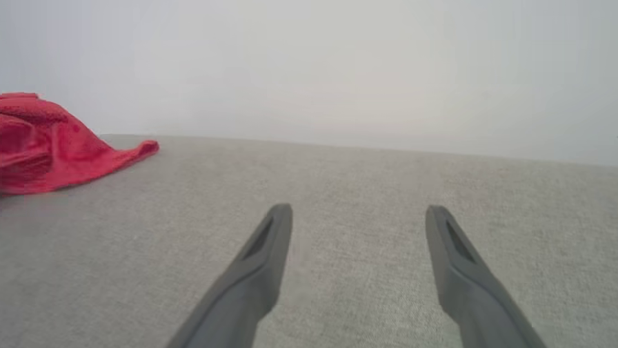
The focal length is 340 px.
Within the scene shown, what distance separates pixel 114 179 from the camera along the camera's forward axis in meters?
0.381

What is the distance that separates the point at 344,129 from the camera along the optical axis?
19.70 inches

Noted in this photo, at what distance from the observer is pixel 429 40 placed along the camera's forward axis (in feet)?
1.244

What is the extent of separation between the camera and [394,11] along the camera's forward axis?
1.245 feet

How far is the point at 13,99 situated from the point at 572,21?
567 millimetres

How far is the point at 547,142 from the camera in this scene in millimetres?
380

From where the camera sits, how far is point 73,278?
25.6cm

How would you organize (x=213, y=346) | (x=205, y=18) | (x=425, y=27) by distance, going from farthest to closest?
(x=205, y=18) → (x=425, y=27) → (x=213, y=346)

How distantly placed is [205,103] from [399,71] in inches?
13.45

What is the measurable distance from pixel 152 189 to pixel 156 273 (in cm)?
12.2

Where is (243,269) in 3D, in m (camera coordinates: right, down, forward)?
(-0.016, 0.023, 0.086)

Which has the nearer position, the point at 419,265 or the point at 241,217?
the point at 419,265

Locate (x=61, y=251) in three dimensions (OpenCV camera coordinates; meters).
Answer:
(-0.191, 0.060, 0.288)

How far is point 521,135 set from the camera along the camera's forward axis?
1.276ft

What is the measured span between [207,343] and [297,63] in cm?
44.7

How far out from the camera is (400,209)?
0.240 m

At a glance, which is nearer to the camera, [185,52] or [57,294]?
[57,294]

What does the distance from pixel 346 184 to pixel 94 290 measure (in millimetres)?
187

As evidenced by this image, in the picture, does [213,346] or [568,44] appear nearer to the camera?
[213,346]

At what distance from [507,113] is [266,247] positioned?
396mm

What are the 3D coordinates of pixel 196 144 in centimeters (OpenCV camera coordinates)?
(-13.0, -3.5, 41.9)

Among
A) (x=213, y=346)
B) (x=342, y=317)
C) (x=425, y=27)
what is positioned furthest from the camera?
(x=425, y=27)

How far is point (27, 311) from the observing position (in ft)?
0.788
